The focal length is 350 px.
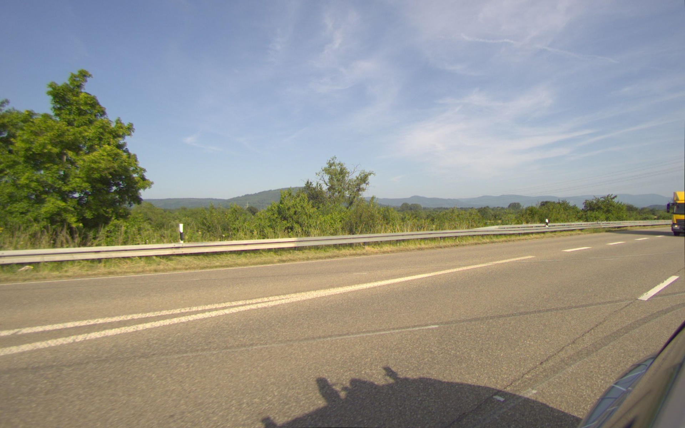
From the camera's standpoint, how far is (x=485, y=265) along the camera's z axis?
383 inches

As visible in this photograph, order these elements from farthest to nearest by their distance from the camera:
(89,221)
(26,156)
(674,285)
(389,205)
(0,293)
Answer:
(389,205), (89,221), (26,156), (674,285), (0,293)

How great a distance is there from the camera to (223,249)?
36.4 feet

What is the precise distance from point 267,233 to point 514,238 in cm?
1463

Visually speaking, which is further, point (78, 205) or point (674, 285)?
point (78, 205)

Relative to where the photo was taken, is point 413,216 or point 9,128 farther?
point 413,216

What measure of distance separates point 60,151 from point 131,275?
7186 mm

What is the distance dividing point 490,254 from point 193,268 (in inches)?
391

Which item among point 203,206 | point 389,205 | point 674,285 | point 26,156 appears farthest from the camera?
point 389,205

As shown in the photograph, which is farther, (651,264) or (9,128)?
(9,128)

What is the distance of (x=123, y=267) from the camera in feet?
31.7

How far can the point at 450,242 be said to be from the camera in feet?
58.4

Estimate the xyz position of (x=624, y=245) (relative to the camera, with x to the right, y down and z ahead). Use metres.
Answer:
(13.59, 1.60, 16.78)

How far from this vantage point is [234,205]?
63.2ft

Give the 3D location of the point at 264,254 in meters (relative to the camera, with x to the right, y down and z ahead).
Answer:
(-2.51, 1.46, 12.06)

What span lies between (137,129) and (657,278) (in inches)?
728

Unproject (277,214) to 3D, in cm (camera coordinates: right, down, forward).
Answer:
(-393, 29, 2303)

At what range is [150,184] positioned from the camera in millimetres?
15988

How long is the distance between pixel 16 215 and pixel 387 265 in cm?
1254

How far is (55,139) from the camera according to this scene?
40.6 feet

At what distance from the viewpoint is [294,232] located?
20135mm

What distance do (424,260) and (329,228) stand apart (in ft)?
34.6

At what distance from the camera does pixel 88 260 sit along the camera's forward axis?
9564mm
